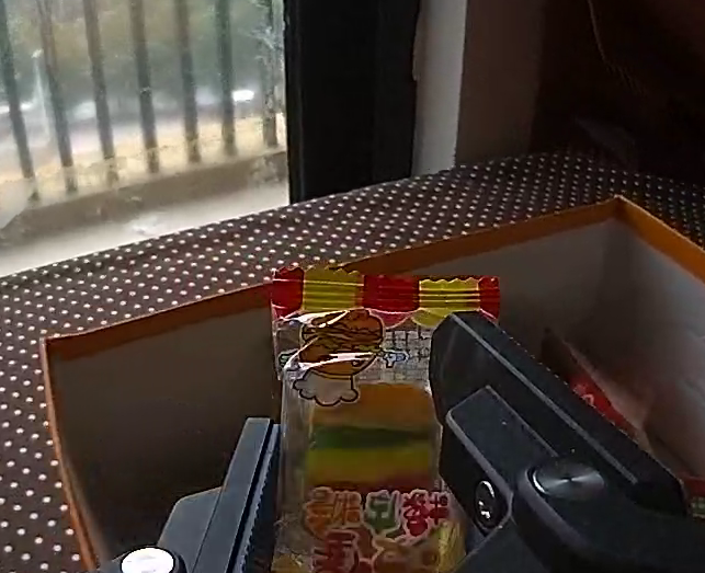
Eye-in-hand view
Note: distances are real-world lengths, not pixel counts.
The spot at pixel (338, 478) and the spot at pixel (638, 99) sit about 61 cm from each other.
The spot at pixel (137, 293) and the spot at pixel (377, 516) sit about 32 cm from each other.
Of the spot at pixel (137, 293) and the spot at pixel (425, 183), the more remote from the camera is the spot at pixel (425, 183).
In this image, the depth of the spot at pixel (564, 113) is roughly 67 cm.
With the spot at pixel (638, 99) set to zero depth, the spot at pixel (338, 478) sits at -50 cm.
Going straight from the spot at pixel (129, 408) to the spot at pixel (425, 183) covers 31 cm.
